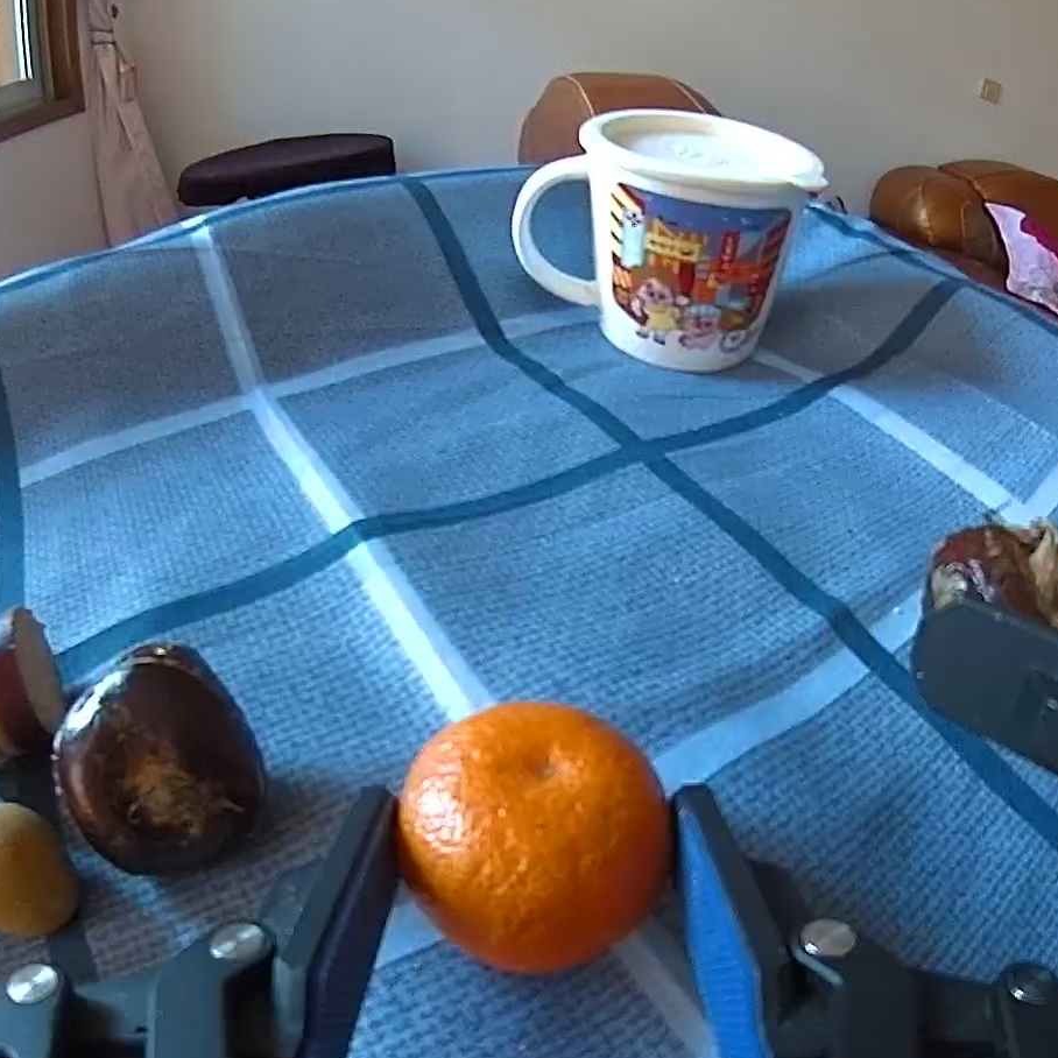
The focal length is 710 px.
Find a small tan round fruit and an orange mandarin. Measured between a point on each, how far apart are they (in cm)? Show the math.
Small tan round fruit: at (11, 869), depth ~ 10.5 cm
Orange mandarin: at (537, 834), depth ~ 10.1 cm
Difference in the image plane ~ 10.3 cm
Depth difference = 10.5 - 10.1 = 0.4 cm
Straight-line distance = sqrt(difference in the image plane**2 + depth difference**2) = sqrt(10.3**2 + 0.4**2) = 10.3 cm
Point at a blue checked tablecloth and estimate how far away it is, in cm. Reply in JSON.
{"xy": [436, 478], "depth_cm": 21.8}
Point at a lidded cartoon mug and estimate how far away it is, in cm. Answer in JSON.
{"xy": [689, 247], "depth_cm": 23.5}
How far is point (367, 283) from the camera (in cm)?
27.5
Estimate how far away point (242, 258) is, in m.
0.255
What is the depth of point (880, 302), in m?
0.281
